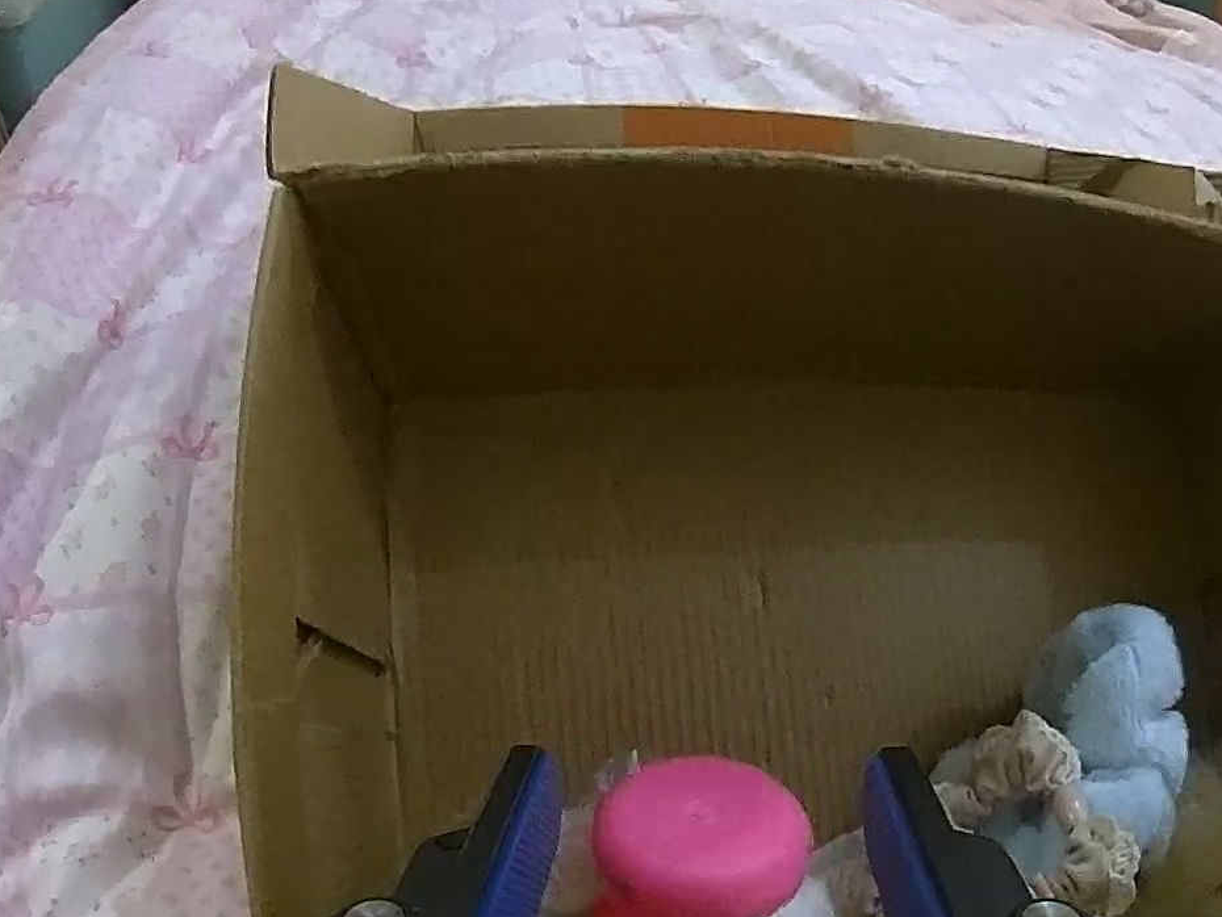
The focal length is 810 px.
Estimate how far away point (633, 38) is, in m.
0.54
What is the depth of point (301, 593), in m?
0.14
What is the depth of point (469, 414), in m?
0.23
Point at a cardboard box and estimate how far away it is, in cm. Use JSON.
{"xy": [657, 432], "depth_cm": 23.9}
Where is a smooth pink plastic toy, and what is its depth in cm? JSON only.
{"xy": [702, 841], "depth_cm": 15.3}
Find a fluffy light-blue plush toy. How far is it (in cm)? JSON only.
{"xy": [1103, 681], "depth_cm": 18.1}
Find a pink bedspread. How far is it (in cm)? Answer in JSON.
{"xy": [37, 811], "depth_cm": 17.8}
